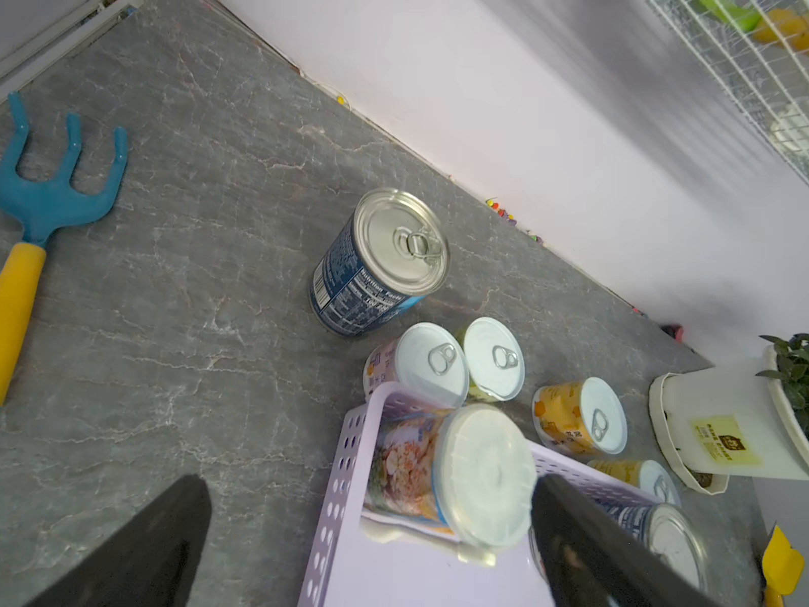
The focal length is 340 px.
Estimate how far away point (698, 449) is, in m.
0.475
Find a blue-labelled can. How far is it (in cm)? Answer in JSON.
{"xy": [382, 266], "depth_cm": 24.3}
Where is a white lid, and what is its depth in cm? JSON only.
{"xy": [483, 471], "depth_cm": 17.8}
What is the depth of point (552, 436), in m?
0.385
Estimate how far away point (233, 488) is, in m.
0.249
